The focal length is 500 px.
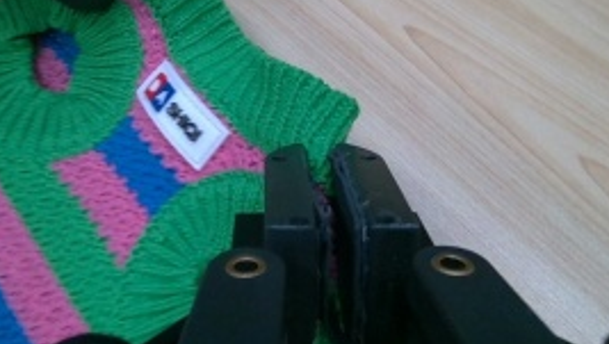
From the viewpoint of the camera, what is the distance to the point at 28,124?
0.157 m

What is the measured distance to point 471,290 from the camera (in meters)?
0.065

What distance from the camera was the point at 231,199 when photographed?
4.85 inches

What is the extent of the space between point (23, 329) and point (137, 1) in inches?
4.00

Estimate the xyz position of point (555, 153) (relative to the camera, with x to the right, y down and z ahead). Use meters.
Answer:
(0.080, -0.006, 0.162)

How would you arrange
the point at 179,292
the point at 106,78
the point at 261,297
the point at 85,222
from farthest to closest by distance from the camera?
the point at 106,78 → the point at 85,222 → the point at 179,292 → the point at 261,297

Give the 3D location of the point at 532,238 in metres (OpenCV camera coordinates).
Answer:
(0.066, 0.019, 0.149)

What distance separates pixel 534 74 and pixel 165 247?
139mm

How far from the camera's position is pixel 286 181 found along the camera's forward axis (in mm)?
91

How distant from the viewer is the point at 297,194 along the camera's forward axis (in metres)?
0.087

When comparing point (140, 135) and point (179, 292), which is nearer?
point (179, 292)

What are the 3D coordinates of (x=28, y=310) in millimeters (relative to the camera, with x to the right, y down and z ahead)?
(-66, 33, 117)

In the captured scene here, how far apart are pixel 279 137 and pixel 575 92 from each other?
0.368ft

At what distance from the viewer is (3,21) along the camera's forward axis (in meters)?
0.163

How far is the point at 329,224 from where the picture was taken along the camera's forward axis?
9.2cm

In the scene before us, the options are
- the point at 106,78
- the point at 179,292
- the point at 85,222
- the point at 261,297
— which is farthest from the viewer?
the point at 106,78

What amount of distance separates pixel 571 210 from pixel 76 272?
14.1 centimetres

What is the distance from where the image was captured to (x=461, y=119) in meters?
0.169

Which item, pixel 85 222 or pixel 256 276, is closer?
pixel 256 276

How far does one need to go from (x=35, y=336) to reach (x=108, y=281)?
0.019 metres

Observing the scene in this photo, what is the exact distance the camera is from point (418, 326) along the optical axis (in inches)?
2.87

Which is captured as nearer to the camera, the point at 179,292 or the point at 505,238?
the point at 179,292

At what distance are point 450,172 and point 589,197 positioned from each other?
4.1 cm
